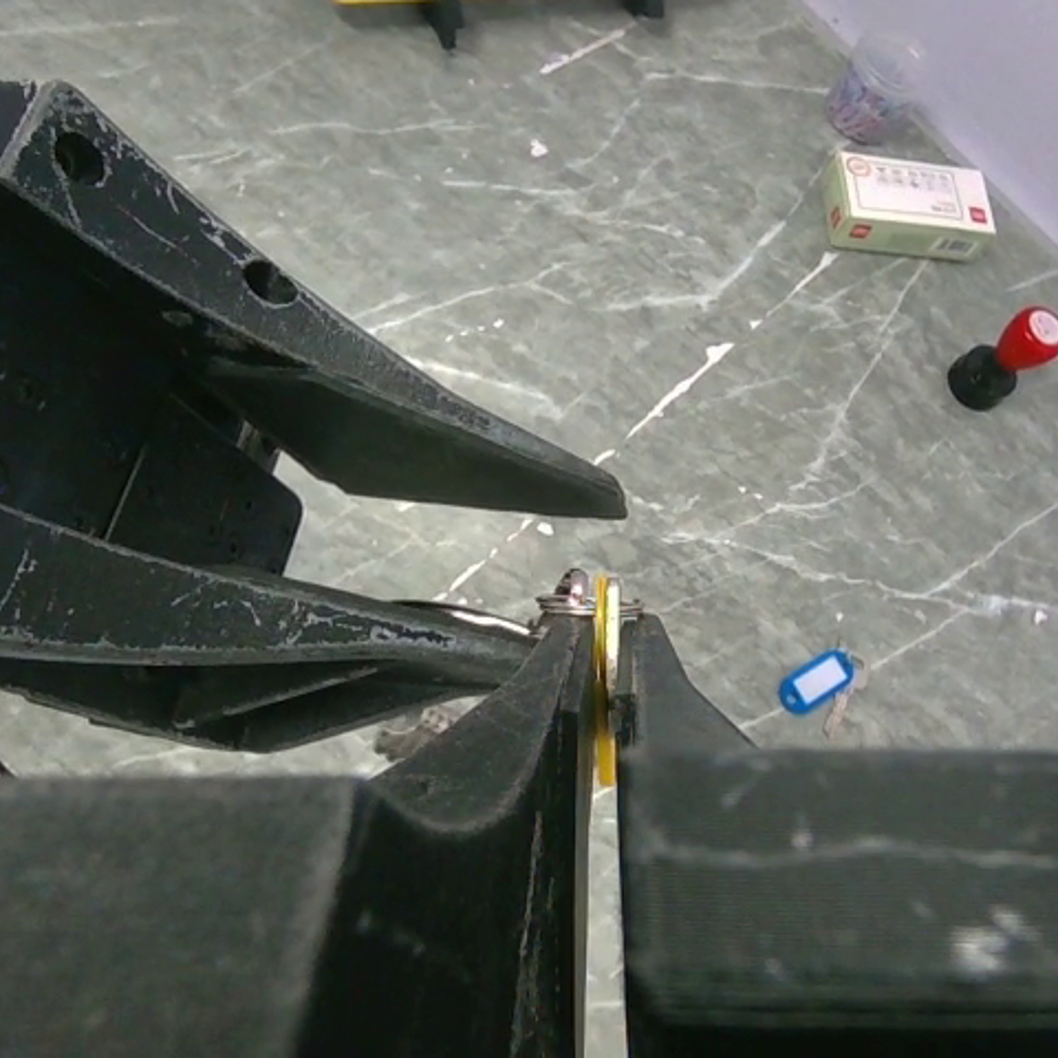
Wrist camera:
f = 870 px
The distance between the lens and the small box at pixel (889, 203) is 0.577 m.
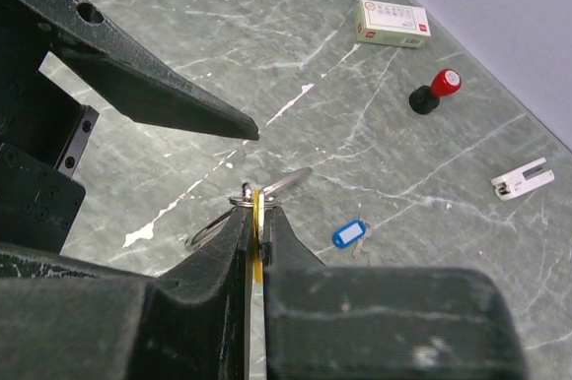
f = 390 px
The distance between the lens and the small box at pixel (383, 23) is 0.580 m.
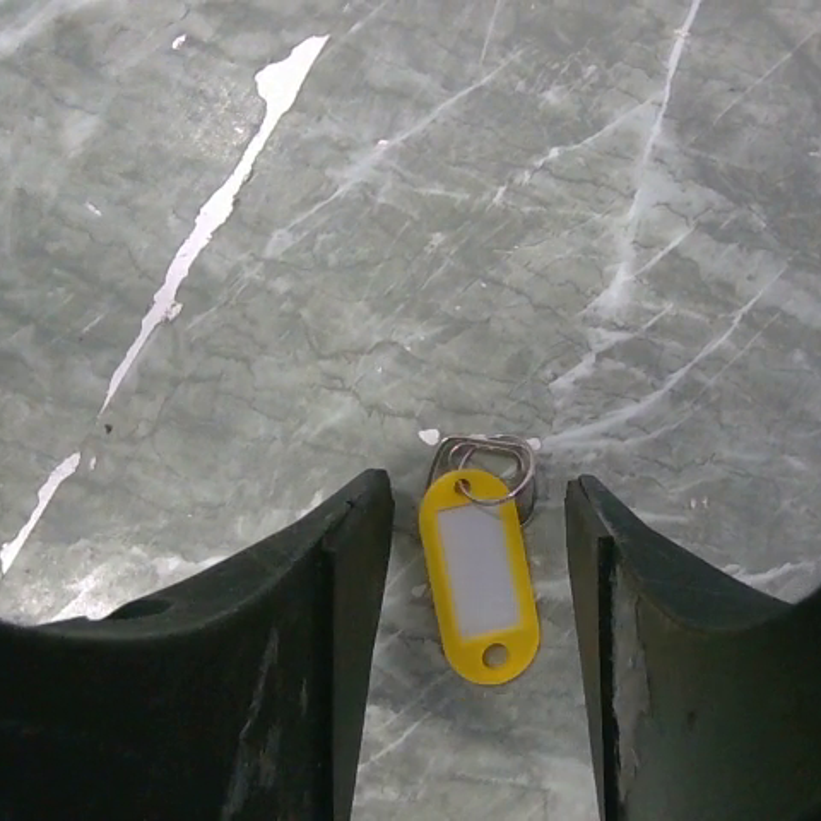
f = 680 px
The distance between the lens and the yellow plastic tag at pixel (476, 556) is 0.150 m.
